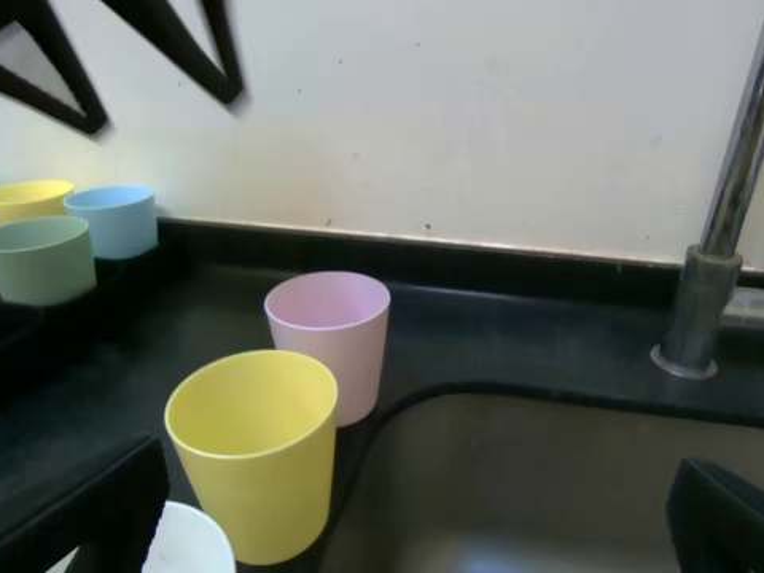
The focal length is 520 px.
The lateral move that lines the hand up with the green cup is 29.2 centimetres left.
Only counting the approach direction, the green cup is forward of the fingertip plane by 27.5 centimetres.
